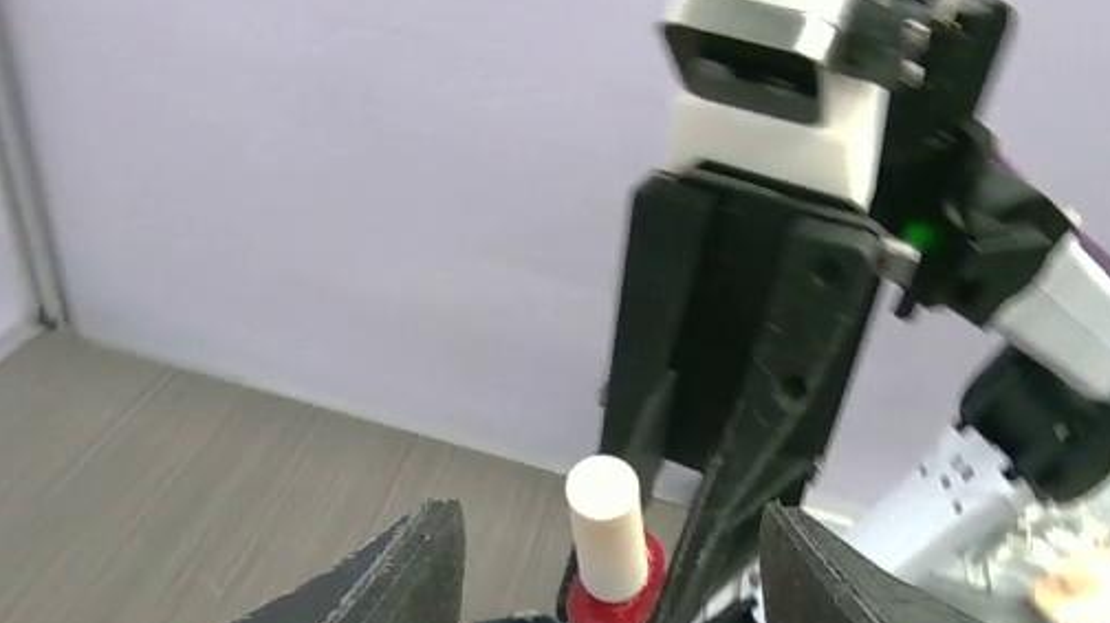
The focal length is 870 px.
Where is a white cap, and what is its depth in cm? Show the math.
Location: (602, 485)
Edge pixels: (572, 533), (642, 525)
Size in pixels = √((642 - 572)² + (533 - 525)²) = 70 px
Actual size ≈ 1.5 cm
Depth = focal length · actual size / size in pixels = 870 · 1.5 / 70 = 18.6 cm
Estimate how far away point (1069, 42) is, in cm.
61.3
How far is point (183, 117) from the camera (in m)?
0.77
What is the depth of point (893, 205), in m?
0.33
